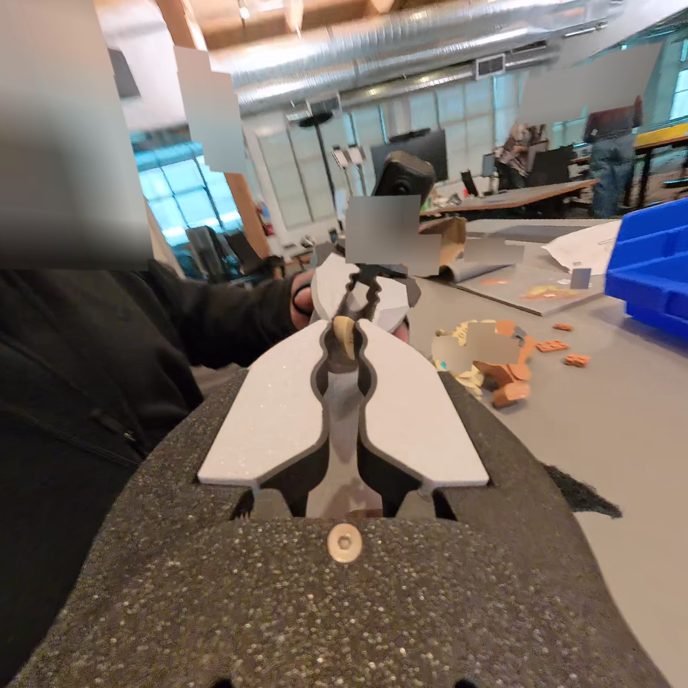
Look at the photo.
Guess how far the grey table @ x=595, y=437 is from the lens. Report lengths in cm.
19.3 centimeters, roughly.
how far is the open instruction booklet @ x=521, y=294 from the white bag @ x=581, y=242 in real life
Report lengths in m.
0.200 meters or so.
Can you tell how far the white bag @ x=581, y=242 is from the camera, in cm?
The white bag @ x=581, y=242 sits about 49.4 centimeters away.
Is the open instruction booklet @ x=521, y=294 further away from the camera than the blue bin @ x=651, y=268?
Yes
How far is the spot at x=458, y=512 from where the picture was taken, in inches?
The spot at x=458, y=512 sits about 2.3 inches away.
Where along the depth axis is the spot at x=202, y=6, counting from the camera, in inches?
Its depth is about 133.9 inches.
